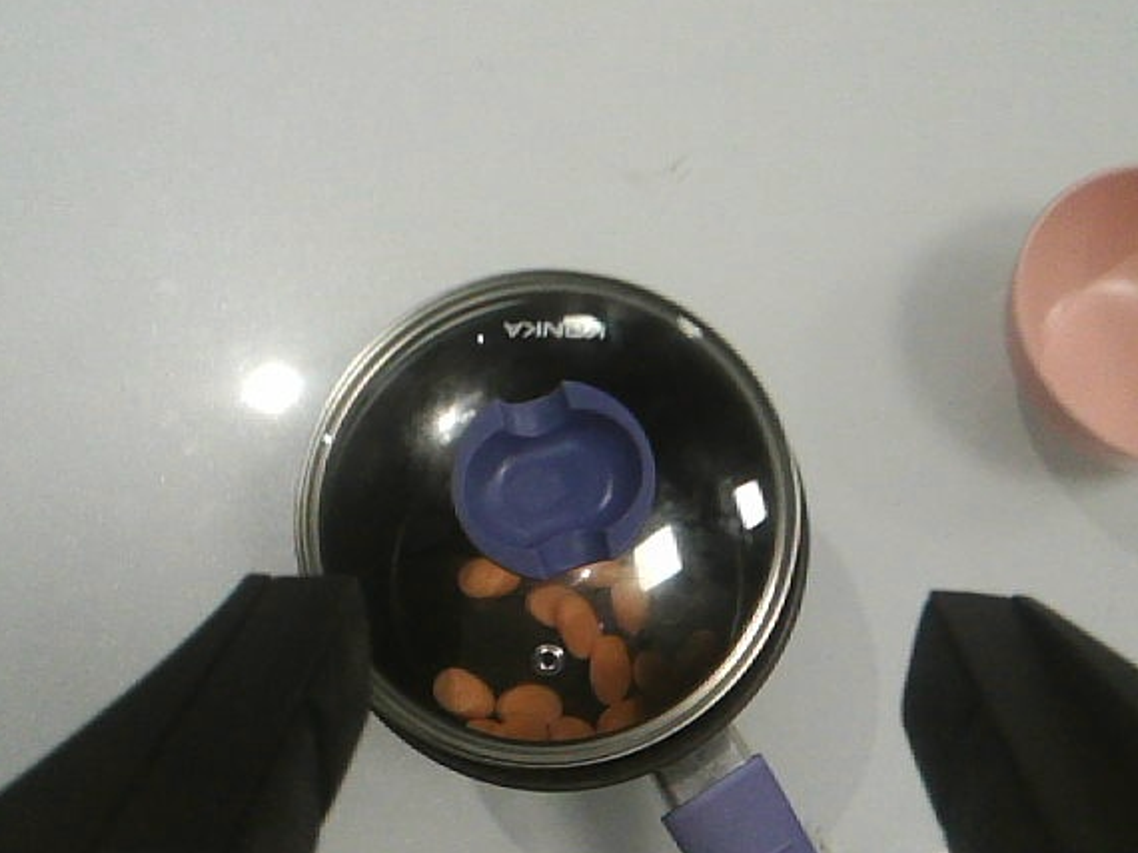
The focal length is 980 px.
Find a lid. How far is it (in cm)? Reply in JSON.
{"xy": [552, 482], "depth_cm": 29.0}
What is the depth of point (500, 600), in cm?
32.5
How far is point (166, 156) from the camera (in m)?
0.479
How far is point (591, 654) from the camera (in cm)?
32.1
